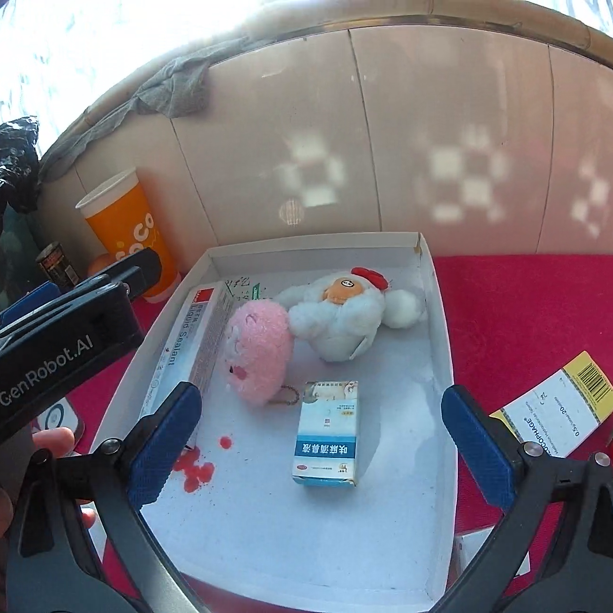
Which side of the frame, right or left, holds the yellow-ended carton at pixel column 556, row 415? right
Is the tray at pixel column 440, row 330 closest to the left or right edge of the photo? right
